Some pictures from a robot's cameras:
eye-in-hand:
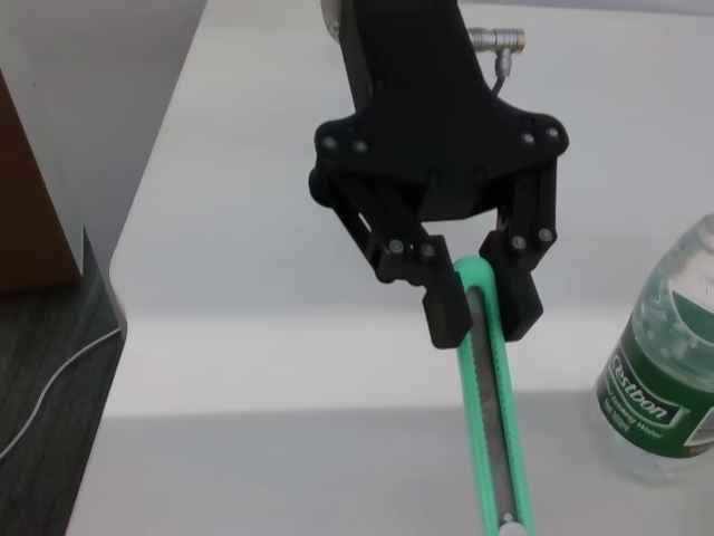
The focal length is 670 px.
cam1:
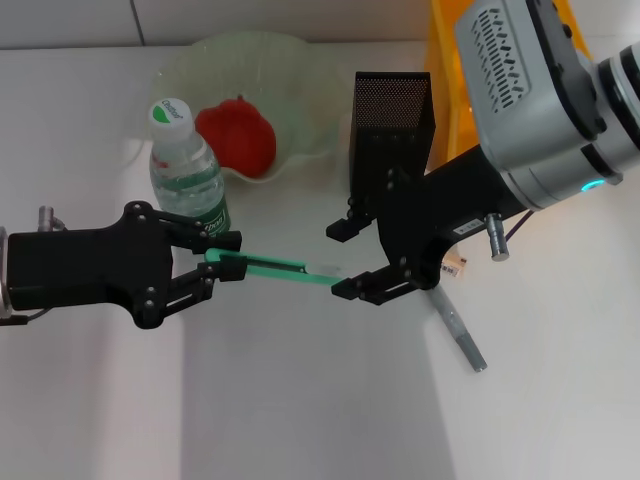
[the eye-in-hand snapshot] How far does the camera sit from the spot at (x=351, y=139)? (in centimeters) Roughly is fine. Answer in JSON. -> {"estimate_cm": 22}
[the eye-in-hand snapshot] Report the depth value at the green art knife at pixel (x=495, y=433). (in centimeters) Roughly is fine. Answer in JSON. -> {"estimate_cm": 21}
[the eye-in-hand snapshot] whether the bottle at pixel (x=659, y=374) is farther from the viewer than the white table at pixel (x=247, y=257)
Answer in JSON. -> {"estimate": false}
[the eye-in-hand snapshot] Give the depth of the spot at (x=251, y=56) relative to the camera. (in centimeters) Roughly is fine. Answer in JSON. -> {"estimate_cm": 61}
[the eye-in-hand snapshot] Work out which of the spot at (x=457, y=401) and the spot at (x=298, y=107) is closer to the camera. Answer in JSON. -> {"estimate": "spot at (x=457, y=401)"}
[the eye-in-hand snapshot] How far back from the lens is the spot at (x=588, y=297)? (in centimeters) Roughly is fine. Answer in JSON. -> {"estimate_cm": 42}
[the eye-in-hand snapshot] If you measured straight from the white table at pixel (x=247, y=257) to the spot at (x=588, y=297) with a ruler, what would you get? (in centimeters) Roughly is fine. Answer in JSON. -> {"estimate_cm": 22}
